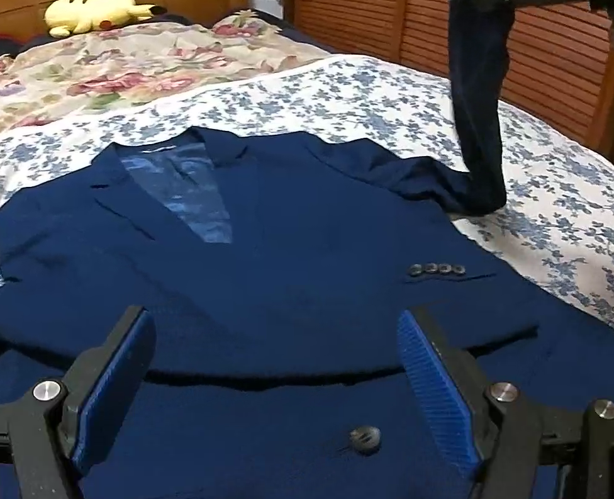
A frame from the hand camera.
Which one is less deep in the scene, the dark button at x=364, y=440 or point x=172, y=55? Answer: the dark button at x=364, y=440
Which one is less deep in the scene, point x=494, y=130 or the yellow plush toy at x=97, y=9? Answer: point x=494, y=130
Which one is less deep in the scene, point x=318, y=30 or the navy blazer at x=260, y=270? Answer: the navy blazer at x=260, y=270
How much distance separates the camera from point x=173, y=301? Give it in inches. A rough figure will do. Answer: 10 inches
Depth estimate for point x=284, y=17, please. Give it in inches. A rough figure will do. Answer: 57 inches
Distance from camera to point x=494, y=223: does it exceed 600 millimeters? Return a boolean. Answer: false
